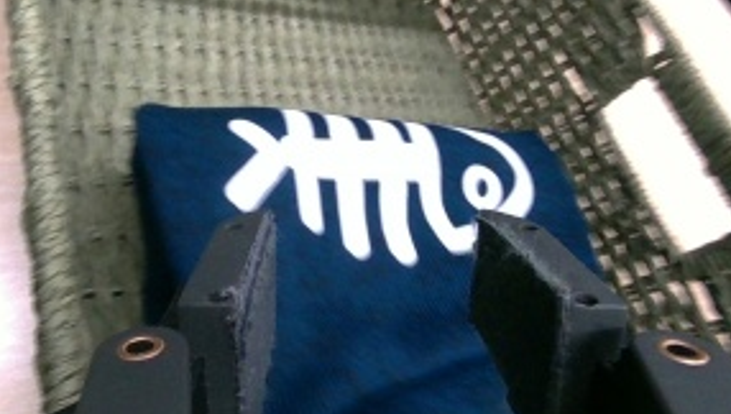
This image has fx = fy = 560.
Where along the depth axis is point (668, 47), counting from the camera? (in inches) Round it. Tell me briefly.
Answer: Somewhere near 10 in.
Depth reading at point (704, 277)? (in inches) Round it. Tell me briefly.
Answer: I'd estimate 10 in.
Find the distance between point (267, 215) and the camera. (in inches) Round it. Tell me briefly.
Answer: Depth: 4 in.
